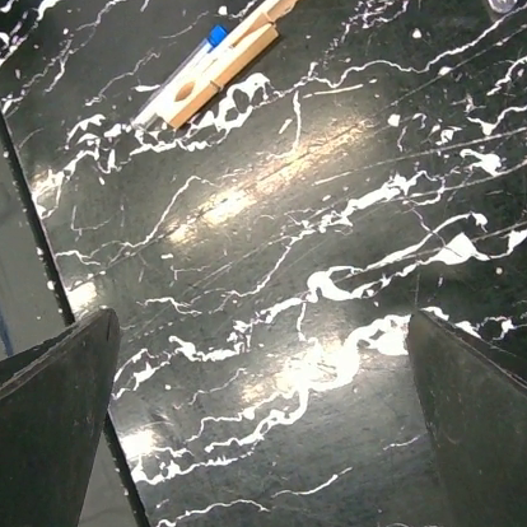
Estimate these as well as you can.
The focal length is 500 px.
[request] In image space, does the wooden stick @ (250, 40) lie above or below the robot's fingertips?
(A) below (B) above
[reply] B
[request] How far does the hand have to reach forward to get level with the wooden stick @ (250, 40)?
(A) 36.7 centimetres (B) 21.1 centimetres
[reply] B
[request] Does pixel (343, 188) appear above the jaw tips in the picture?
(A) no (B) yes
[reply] B
